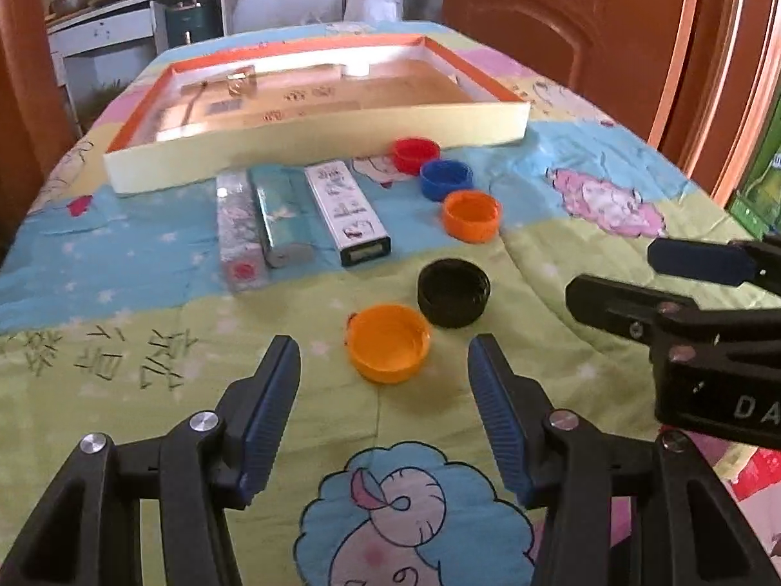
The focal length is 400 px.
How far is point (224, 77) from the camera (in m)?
0.39
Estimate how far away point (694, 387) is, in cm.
6.7
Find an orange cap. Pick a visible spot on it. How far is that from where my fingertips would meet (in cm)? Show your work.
Where the fingertips would meet: at (386, 344), depth ≈ 13.1 cm
Orange cap: at (389, 342), depth ≈ 14.4 cm
Forward = object depth − fingertip depth = 14.4 − 13.1 = 1.3 cm
Right of the fingertips ≈ 0.1 cm
Down from the fingertips ≈ 0.3 cm
Total distance = √(forward² + right² + down²) = √(1.3² + 0.1² + 0.3²) = 1.3 cm
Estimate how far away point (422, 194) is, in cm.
22.8
